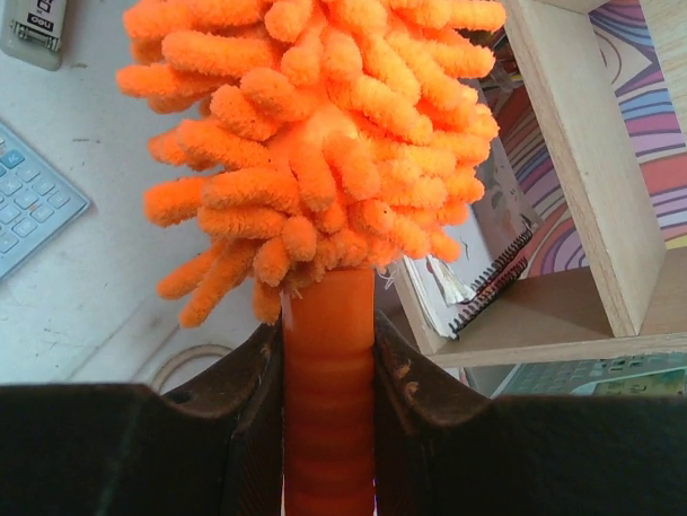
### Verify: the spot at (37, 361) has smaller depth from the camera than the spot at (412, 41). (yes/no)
No

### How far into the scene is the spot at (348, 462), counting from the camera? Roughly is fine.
11 cm

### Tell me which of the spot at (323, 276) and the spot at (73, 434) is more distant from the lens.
The spot at (323, 276)

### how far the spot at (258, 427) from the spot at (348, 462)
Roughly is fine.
4 cm

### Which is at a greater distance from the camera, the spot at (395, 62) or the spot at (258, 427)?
The spot at (395, 62)

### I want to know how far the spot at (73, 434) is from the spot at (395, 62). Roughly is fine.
9 cm

